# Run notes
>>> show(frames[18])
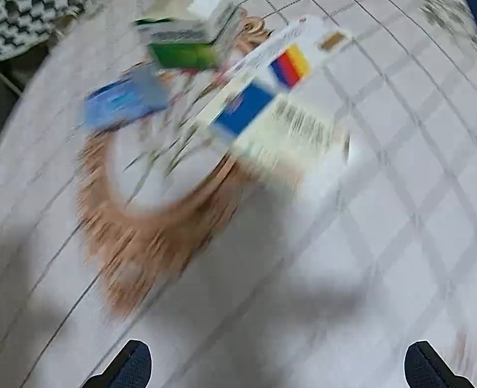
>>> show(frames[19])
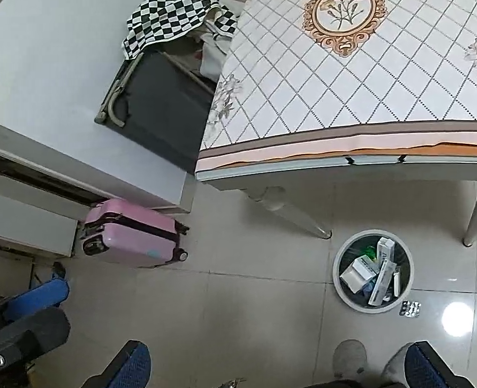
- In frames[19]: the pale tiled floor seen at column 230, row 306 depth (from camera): 1294 millimeters
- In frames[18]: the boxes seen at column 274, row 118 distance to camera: 273 millimeters
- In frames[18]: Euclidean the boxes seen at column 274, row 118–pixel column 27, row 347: 342 millimeters
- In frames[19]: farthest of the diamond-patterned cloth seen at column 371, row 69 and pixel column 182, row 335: Pixel column 182, row 335
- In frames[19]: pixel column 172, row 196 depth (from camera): 1572 millimeters
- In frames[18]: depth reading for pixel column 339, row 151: 250 millimeters
